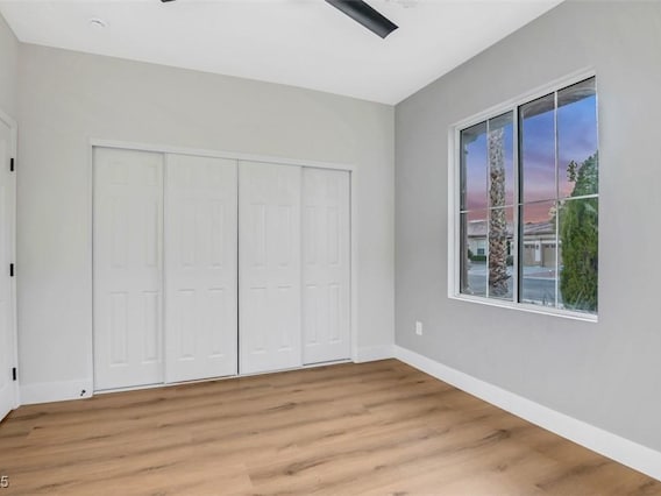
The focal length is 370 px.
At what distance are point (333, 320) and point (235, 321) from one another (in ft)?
3.45

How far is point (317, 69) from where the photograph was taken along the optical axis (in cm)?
333

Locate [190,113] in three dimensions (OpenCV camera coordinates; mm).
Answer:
(-1283, -1226, 3282)

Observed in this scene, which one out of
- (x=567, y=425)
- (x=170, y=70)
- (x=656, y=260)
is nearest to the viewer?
(x=656, y=260)

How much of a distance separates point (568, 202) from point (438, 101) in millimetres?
1593

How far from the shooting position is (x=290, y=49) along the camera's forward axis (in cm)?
298

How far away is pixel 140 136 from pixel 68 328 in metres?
1.70

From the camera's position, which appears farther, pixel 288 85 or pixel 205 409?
pixel 288 85

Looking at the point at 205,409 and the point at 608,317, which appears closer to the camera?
the point at 608,317

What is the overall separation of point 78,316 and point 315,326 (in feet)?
7.04

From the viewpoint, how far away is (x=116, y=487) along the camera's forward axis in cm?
182

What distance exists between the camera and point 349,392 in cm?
313

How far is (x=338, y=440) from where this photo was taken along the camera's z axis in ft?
7.70

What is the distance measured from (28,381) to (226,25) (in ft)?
10.2

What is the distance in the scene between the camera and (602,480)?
2004 mm

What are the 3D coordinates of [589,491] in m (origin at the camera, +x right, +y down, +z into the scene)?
(1.31, 1.23, 1.91)

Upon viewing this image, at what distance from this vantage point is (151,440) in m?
2.30

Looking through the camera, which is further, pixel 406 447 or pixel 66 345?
pixel 66 345

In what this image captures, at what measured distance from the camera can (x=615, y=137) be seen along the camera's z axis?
2.21 m

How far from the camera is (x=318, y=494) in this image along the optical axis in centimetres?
182

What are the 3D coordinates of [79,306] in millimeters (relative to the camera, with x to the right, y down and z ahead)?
(-2049, 479, 2897)

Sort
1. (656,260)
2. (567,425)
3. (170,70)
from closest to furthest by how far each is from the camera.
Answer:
(656,260), (567,425), (170,70)

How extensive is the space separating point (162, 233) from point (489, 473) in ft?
9.70
